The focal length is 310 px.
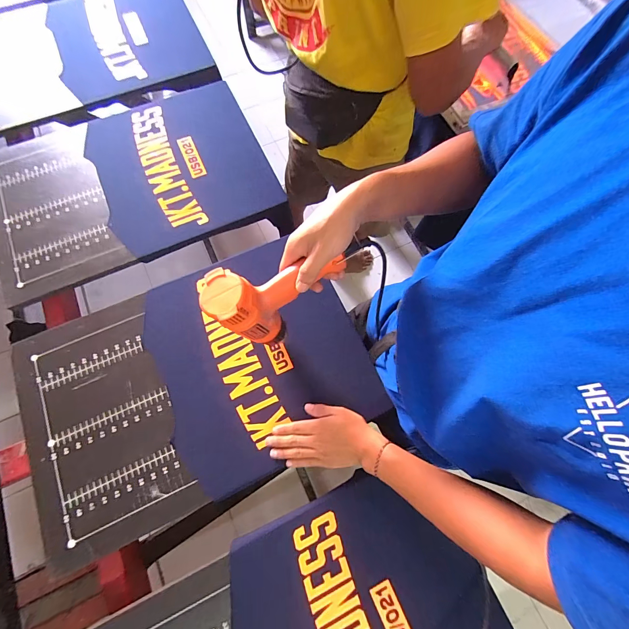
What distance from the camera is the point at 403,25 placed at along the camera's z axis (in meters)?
0.45

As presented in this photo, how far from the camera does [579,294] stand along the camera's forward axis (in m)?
0.21

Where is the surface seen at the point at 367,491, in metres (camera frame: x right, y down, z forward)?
(0.089, 0.298, 0.518)

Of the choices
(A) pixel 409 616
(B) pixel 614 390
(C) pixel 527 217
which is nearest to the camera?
(B) pixel 614 390

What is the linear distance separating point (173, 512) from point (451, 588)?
0.46 m

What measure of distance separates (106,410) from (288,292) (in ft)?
1.34

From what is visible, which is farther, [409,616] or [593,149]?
[409,616]

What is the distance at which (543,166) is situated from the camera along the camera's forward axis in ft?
0.79

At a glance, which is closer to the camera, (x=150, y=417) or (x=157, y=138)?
(x=150, y=417)

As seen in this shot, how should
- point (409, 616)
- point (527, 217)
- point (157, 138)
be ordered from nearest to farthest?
point (527, 217)
point (409, 616)
point (157, 138)

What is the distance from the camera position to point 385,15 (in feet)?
1.65

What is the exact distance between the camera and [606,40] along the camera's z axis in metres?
0.21

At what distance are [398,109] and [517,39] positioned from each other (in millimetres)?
569

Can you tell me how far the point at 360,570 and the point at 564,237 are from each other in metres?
0.54

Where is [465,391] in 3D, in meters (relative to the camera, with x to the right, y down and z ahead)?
(0.156, 0.079, 0.318)

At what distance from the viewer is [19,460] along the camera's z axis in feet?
1.77

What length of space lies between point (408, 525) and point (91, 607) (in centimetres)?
57.9

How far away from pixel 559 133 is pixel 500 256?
0.322 ft

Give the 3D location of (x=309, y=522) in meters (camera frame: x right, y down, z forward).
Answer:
(-0.007, 0.336, 0.498)

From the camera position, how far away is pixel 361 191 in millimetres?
350

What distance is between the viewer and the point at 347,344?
60.1 centimetres

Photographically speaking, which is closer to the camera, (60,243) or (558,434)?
(558,434)

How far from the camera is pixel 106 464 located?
1.694 feet
